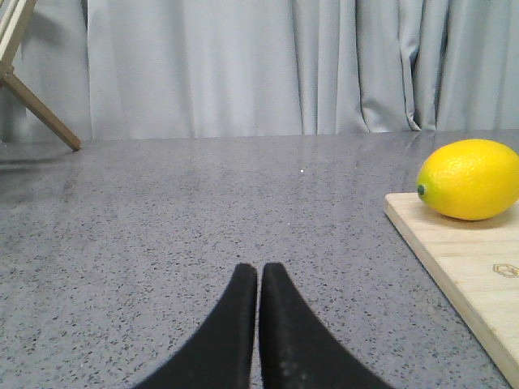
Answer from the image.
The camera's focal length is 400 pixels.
### Would a small move of the gripper to the camera's left take it farther from the lemon? Return JSON.
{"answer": "yes"}

### A hand reaching in from which edge of the photo is less likely to knock the wooden board at (469, 257), left or right? Return JSON.
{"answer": "left"}

